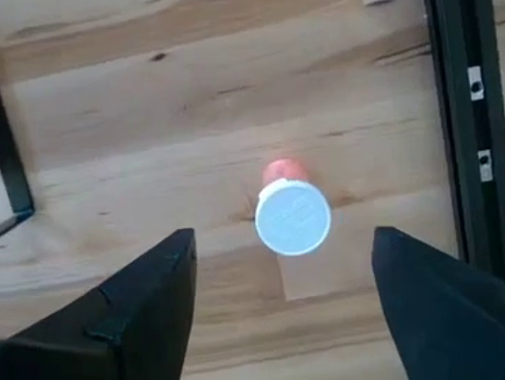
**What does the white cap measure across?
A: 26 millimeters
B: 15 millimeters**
A

